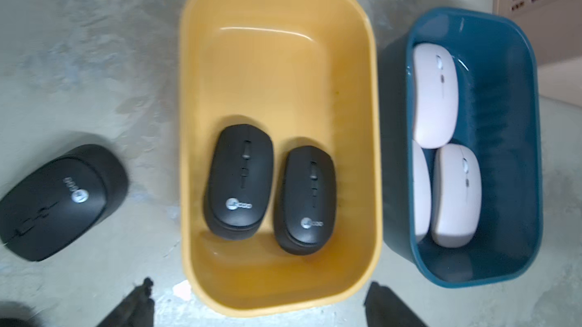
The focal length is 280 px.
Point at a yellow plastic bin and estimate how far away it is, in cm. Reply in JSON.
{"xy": [279, 53], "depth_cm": 27.8}
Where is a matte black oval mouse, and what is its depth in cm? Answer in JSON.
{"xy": [304, 215], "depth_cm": 24.9}
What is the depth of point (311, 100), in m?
0.286
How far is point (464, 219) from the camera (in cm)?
30.1
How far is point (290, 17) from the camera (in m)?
0.265
